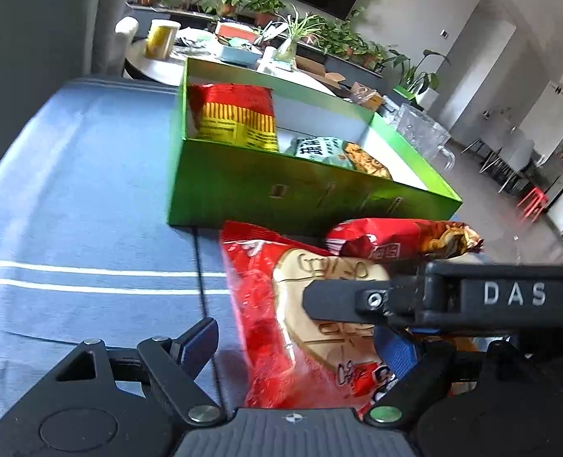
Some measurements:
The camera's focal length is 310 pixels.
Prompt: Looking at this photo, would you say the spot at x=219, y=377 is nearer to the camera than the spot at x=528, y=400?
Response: No

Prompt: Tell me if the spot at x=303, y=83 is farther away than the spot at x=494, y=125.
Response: No

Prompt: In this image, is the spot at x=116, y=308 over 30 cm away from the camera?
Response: No

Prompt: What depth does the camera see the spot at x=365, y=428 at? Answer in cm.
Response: 5.2 cm

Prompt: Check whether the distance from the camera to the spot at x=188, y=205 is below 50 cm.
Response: Yes

